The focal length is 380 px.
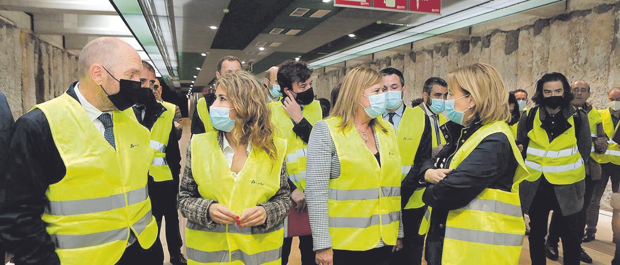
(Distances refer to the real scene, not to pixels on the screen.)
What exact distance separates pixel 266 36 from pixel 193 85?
18.7m

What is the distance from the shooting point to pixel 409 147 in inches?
108

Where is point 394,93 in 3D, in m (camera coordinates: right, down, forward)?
(0.52, -0.24, 2.33)

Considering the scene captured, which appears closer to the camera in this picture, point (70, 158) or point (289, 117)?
point (70, 158)

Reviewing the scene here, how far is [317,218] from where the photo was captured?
186 cm

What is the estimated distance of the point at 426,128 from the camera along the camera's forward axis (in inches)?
108

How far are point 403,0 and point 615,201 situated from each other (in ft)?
10.2

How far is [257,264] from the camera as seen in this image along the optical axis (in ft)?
5.63

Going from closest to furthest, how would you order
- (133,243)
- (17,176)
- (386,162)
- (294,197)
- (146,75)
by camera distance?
1. (17,176)
2. (133,243)
3. (386,162)
4. (294,197)
5. (146,75)

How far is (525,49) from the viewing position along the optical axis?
263 inches

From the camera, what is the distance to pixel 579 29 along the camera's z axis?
5.70m

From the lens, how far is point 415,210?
2.75 metres

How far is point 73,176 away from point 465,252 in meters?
1.67

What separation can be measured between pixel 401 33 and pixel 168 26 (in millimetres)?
5004

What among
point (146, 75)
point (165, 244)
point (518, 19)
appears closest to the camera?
point (146, 75)

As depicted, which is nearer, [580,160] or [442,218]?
[442,218]

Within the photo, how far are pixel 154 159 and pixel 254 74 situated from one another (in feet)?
4.34

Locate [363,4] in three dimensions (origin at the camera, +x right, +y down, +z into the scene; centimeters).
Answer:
(63, -152, 449)

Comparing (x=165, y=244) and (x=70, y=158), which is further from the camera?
(x=165, y=244)

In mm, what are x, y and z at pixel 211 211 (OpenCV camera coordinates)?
(-424, 340, 1628)

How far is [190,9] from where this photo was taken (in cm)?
660

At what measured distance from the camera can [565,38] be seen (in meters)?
5.92

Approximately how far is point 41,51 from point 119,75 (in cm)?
938
